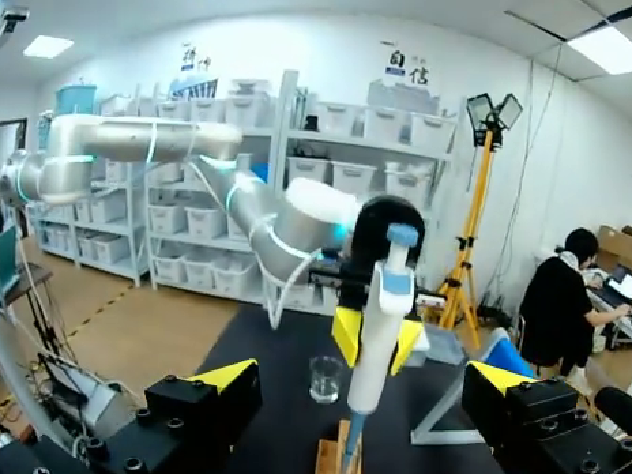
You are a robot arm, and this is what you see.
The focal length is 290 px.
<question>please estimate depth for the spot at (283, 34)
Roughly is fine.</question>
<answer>2.1 m.</answer>
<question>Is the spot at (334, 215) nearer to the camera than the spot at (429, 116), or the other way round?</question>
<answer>The spot at (334, 215).</answer>
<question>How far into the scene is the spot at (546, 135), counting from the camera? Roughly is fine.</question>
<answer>1.9 m.</answer>
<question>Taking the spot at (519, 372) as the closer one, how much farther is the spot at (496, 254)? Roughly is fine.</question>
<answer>2.0 m.</answer>
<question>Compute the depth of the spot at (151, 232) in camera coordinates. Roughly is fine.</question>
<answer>2.2 m.</answer>
